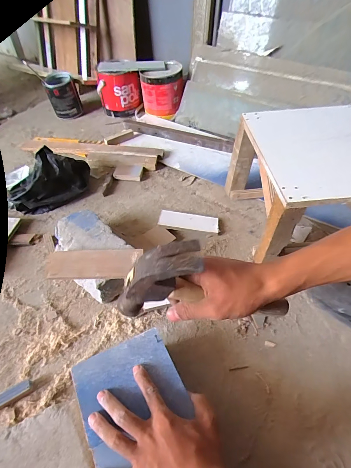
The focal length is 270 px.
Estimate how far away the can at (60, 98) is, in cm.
103.5
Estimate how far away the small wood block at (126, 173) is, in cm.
81.4
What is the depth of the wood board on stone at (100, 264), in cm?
51.6
